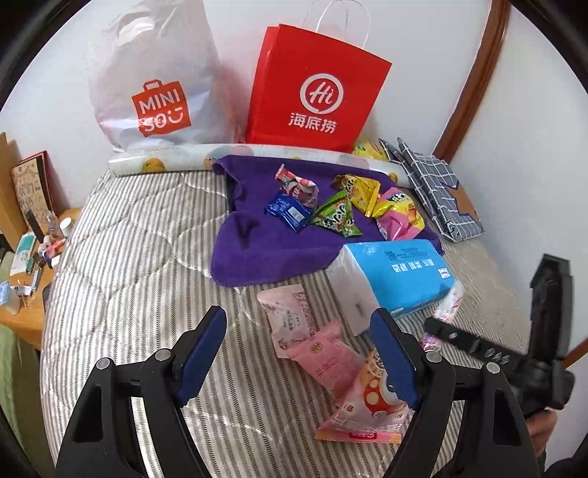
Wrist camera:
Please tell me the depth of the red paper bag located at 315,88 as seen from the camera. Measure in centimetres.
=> About 33.3 cm.
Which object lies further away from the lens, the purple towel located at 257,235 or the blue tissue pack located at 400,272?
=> The purple towel.
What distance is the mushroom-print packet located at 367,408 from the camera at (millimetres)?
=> About 135 mm.
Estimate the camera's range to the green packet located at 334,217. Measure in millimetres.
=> About 295 mm.
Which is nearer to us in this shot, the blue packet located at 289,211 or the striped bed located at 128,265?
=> The striped bed.
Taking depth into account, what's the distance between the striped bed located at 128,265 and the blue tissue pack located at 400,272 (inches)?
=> About 11.8 in.
